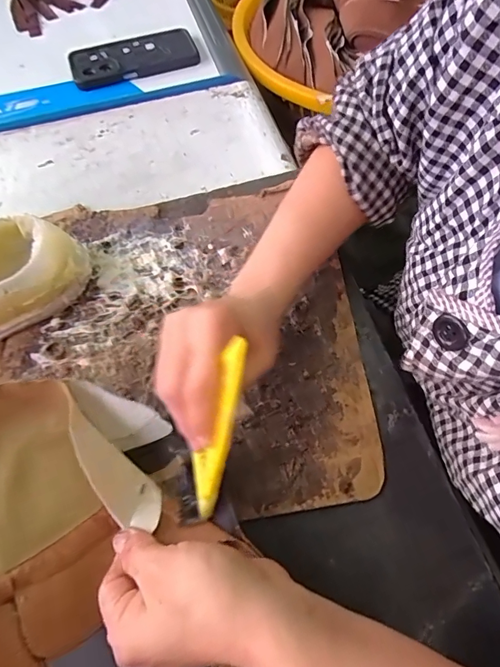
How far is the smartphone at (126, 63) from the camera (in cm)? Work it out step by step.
Edge pixels: (71, 73), (196, 45)
Physical size across the view ~ 17.4 cm
Size in the image = sqrt((196 - 71)**2 + (73 - 45)**2) = 128 px
Focal length ~ 410 px
Depth = focal length * physical size / size in the image = 410 * 17.4 / 128 = 55.7 cm
